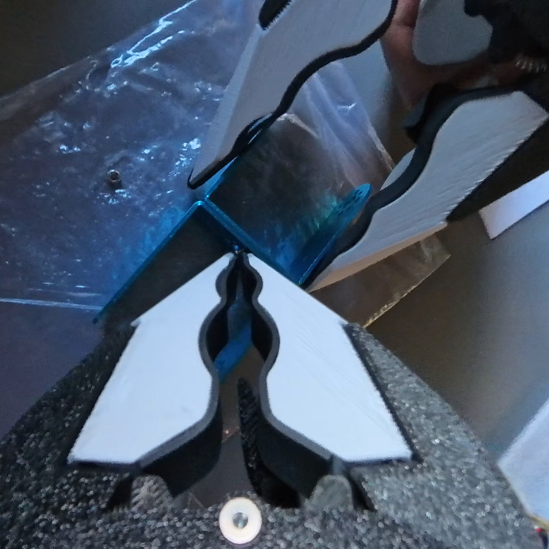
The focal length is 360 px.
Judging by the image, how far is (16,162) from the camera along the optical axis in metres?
0.139

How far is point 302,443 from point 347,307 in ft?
0.434

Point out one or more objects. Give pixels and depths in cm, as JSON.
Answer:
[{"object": "bracket", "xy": [270, 217], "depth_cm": 17.8}]

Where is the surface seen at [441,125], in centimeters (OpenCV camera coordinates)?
(5.3, -4.8, 12.4)

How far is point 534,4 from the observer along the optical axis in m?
0.106

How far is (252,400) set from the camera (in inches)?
6.78

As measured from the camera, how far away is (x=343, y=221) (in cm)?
17.1

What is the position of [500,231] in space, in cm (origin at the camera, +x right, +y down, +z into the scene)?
(13.5, -2.4, 23.1)

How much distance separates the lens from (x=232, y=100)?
0.133 m

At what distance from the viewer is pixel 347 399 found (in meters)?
0.075

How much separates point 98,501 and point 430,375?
7.79 inches

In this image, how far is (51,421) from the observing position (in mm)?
65

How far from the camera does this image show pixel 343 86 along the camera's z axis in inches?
7.68
